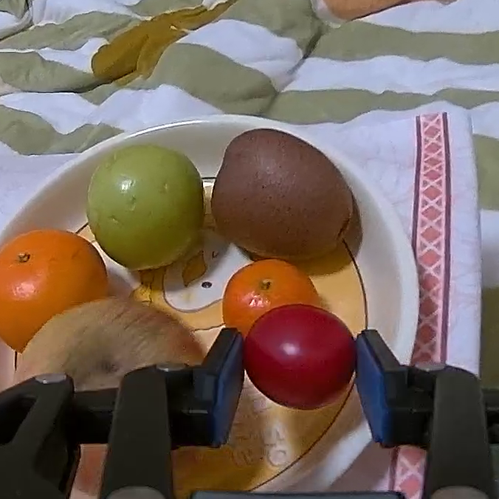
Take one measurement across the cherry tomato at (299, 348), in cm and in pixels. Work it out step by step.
True size ≈ 2.8 cm
Edges: (299, 304), (299, 408)
Size in the image = 408 - 304 = 104 px
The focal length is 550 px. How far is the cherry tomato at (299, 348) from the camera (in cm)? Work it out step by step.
Depth = focal length × true size / size in the image = 550 × 2.8 / 104 = 14.8 cm
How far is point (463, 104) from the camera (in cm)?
52.3
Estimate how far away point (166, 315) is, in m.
0.19
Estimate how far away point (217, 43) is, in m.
0.62
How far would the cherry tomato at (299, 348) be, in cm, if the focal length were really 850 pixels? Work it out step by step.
Depth = focal length × true size / size in the image = 850 × 2.8 / 104 = 22.9 cm
